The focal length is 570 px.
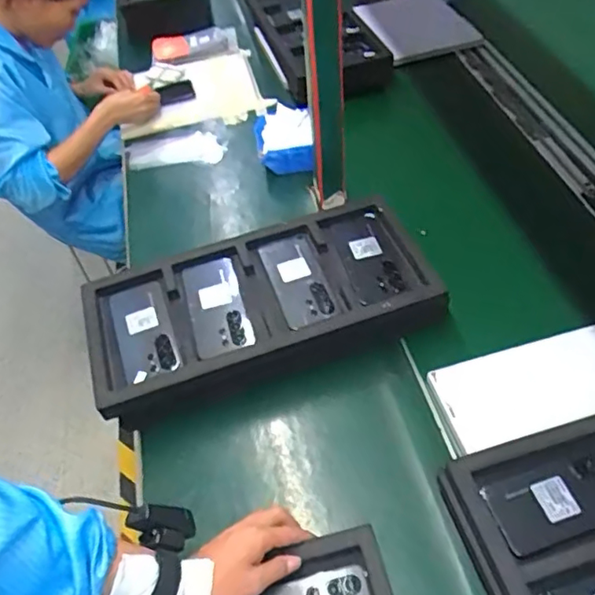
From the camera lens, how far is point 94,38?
2.049 meters

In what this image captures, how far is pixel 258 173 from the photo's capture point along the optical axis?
3.733ft

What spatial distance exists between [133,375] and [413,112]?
0.979 metres

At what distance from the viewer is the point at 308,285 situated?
2.696 feet

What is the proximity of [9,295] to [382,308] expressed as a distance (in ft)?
5.679

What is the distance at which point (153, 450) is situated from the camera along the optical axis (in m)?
0.759

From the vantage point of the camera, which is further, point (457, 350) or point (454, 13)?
point (454, 13)

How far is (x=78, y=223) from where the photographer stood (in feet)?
4.687

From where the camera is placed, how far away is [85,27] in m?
2.093

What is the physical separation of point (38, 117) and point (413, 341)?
896 millimetres

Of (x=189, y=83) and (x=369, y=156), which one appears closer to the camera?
(x=189, y=83)

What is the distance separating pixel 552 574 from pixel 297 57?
3.645 ft

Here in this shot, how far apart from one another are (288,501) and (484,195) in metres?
1.012

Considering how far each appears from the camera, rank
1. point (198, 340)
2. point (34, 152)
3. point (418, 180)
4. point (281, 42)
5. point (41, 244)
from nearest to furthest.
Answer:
point (198, 340) < point (34, 152) < point (281, 42) < point (418, 180) < point (41, 244)

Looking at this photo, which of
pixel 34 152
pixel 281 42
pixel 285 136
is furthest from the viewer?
pixel 281 42

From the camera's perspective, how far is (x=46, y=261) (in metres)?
2.084

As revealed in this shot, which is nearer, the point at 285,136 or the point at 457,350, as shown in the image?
the point at 457,350

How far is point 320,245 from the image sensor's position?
862 mm

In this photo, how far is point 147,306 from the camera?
0.825 m

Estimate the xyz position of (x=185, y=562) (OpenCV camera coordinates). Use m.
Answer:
(-0.111, 0.263, 0.573)

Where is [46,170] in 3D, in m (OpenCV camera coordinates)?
(-0.496, -0.252, 1.121)

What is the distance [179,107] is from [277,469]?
93.6 cm

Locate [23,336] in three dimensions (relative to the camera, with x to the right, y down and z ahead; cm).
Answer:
(-94.5, 13.5, 196.8)
